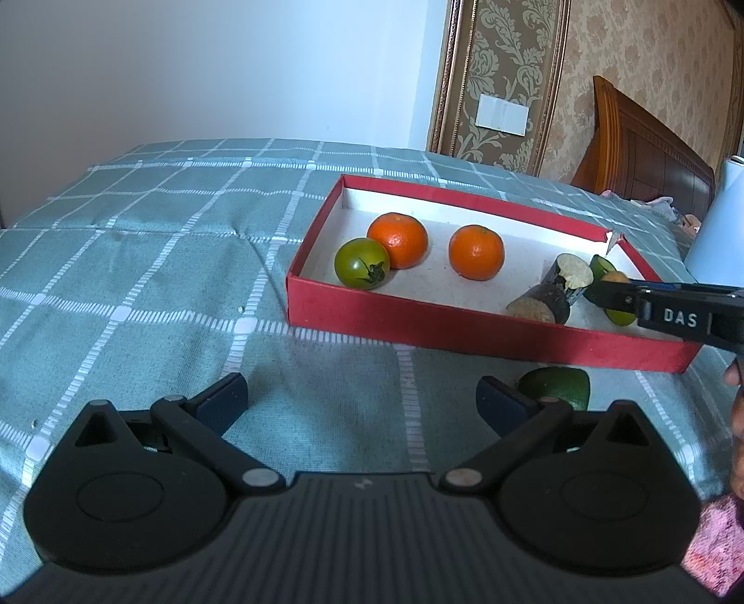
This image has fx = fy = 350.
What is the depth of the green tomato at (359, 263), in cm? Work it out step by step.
Actual size: about 3.4 cm
Edge pixels: (334, 263), (389, 263)
Size in pixels = 389 - 334 = 55 px
Distance from the camera = focal length * actual size / size in pixels = 350 * 3.4 / 55 = 21.6 cm
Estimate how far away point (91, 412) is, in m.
0.072
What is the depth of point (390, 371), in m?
0.179
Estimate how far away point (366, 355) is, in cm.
18.6
